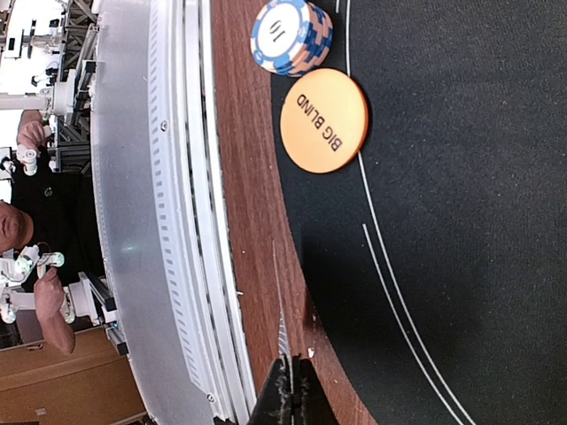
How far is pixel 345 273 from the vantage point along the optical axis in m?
0.136

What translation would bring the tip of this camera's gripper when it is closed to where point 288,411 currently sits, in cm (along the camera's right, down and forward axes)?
(-0.2, -0.4, -2.8)

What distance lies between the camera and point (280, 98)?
151 mm

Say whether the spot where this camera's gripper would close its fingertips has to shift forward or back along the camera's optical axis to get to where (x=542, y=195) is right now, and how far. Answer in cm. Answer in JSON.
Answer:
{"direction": "back", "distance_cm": 1.8}

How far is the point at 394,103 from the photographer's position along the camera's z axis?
10.9 centimetres

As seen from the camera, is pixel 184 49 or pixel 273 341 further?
pixel 184 49

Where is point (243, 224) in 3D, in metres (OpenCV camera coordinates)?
(-0.029, 0.009, 0.193)

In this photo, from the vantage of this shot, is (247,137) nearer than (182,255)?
Yes

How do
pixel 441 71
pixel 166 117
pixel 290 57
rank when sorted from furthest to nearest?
pixel 166 117 → pixel 290 57 → pixel 441 71

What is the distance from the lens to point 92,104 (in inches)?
22.08

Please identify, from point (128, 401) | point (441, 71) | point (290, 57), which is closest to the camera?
point (441, 71)

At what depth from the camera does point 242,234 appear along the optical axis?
195 mm

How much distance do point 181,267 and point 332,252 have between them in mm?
174

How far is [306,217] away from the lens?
0.149m

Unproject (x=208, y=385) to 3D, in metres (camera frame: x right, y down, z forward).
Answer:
(-0.082, 0.181, 0.267)

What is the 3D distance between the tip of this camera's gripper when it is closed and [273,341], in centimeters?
10.1

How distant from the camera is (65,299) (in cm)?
73.0

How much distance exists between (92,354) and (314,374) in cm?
286.5

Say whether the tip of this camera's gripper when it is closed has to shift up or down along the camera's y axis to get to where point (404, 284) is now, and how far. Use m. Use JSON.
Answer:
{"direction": "up", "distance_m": 0.024}

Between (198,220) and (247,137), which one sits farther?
(198,220)

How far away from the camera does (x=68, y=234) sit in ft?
2.618

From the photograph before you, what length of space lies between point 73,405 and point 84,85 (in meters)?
2.759

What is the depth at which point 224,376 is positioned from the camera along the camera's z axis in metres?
0.247

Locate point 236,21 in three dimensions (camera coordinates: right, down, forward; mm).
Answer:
(-35, -127, 174)

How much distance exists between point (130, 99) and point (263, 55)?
0.937 feet

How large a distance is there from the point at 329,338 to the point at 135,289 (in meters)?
0.366

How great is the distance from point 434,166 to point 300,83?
0.074m
